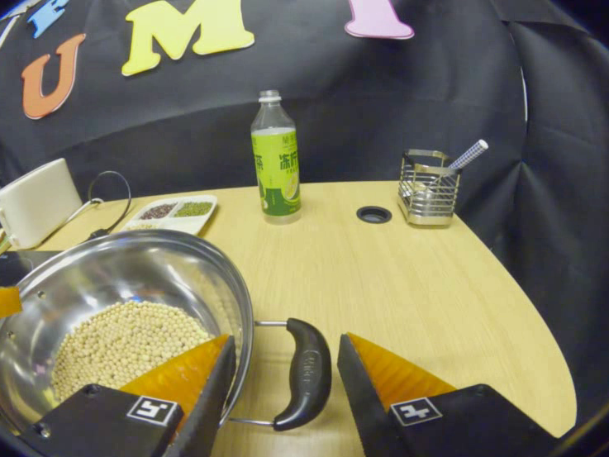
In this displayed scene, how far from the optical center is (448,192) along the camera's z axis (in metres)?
0.340

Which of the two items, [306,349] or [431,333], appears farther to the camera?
[431,333]

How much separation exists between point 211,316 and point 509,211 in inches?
36.61

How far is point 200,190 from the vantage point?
0.657 metres

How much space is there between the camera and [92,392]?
54 mm

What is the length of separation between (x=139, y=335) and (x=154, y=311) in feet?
0.119

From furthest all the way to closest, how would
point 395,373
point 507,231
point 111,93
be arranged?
point 507,231 > point 111,93 > point 395,373

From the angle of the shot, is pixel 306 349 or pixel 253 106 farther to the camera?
pixel 253 106

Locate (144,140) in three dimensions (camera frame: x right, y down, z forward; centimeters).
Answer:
(-41.4, -27.1, 57.1)

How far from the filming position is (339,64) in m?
0.506

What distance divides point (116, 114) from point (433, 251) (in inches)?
31.36

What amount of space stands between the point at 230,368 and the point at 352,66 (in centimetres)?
66.6

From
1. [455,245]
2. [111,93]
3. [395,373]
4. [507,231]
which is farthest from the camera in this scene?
[507,231]

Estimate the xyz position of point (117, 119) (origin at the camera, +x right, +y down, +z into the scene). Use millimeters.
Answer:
(-493, -344, 528)

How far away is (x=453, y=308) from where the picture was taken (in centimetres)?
22.9

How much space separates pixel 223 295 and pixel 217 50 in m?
0.632

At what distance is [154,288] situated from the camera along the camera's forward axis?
0.785ft

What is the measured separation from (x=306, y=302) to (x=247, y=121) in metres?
0.510

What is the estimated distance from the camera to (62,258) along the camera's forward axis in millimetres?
204

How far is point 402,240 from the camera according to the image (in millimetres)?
343

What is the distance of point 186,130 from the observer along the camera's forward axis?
0.573 m

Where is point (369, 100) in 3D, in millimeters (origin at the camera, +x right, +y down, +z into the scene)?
(161, -347, 555)
